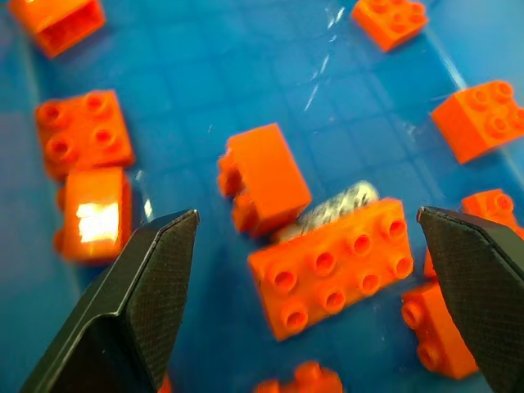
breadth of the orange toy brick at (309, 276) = 29 millimetres
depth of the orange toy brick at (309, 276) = 111 millimetres
